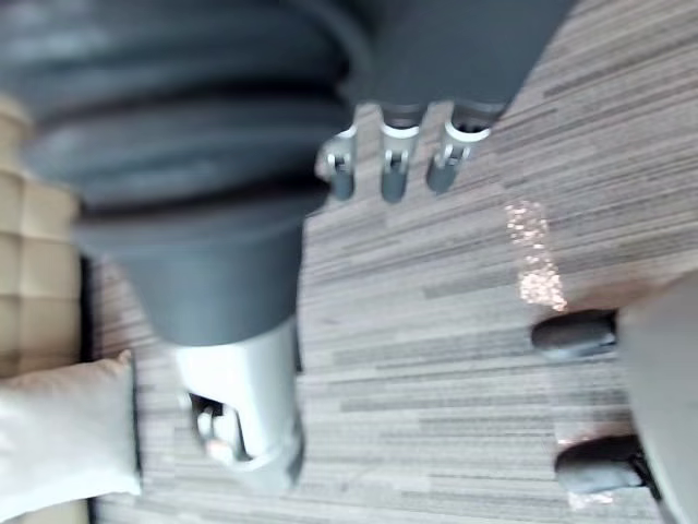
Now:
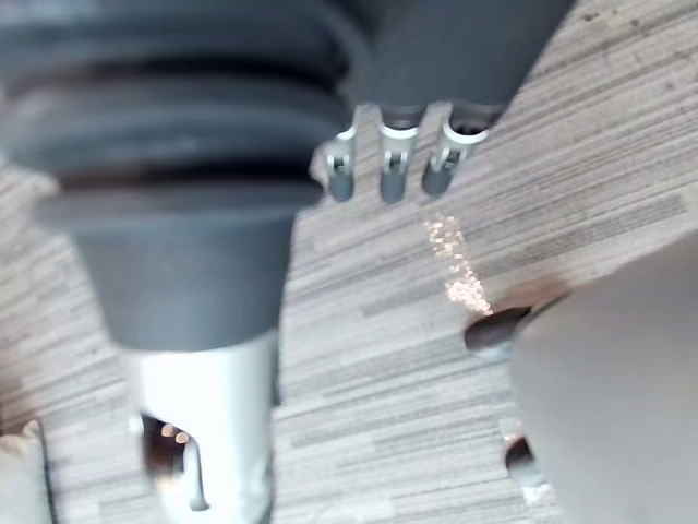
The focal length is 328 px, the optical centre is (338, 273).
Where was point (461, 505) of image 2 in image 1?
[502, 497]
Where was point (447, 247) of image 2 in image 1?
[528, 235]
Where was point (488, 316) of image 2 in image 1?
[562, 314]
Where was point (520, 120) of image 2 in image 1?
[635, 99]
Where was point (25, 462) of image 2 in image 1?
[118, 383]
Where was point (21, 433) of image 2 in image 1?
[117, 359]
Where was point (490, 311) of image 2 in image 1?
[565, 309]
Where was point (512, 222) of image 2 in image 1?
[607, 214]
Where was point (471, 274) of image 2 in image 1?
[550, 267]
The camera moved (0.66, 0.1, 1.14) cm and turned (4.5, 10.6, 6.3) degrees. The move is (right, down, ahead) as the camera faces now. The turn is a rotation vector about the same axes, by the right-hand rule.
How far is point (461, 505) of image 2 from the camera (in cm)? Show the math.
Same point in image 1: (502, 497)
Lens distortion: small
Corrected for the turn = (502, 497) rotated by (-4.5, -10.6, -6.3) degrees = (462, 501)
Disparity in y = 501 - 505 = -4 px, too small to triangulate
Estimated depth ≈ 53.5 cm
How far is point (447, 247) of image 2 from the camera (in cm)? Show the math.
Same point in image 1: (528, 235)
Lens distortion: small
Corrected for the turn = (528, 235) rotated by (-4.5, -10.6, -6.3) degrees = (450, 247)
Disparity in x = 450 - 447 = 3 px, too small to triangulate
Estimated depth ≈ 59.7 cm
